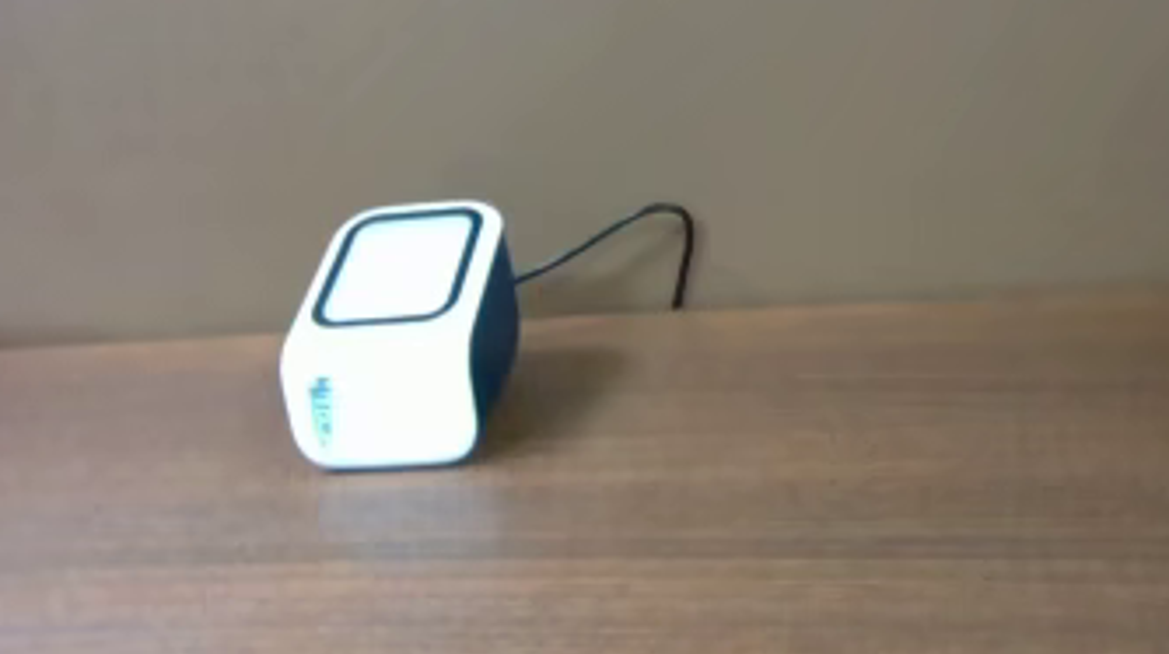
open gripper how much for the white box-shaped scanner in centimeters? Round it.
10
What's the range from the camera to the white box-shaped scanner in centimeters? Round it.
50
